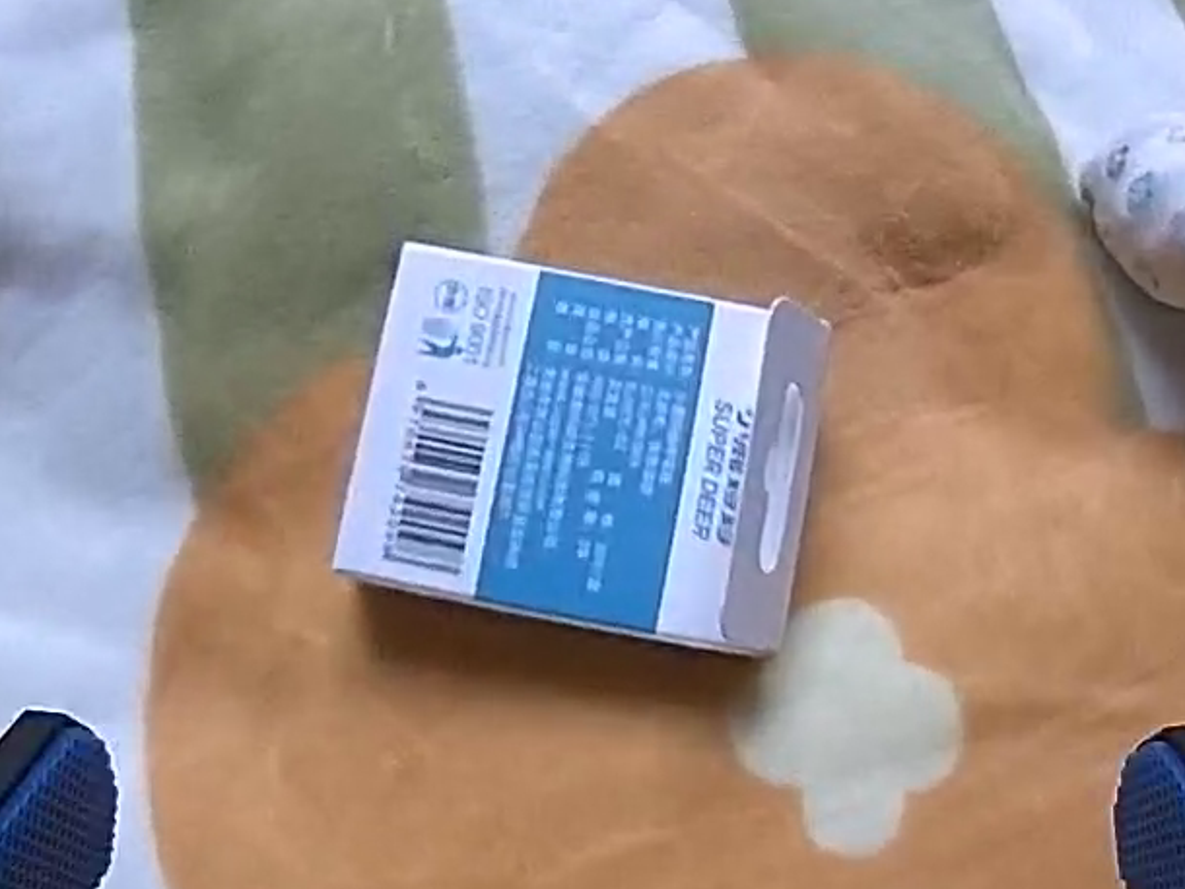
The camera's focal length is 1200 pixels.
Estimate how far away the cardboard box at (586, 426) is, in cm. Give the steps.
Real span ~ 6.4 cm
Opposite edges: (555, 620), (611, 281)
Span in pixels = sqrt((611 - 555)**2 + (620 - 281)**2) = 344 px
Depth = focal length * real span / span in pixels = 1200 * 6.4 / 344 = 22.3 cm
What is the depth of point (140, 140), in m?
0.250
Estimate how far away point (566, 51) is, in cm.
26.2
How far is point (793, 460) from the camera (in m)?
0.228
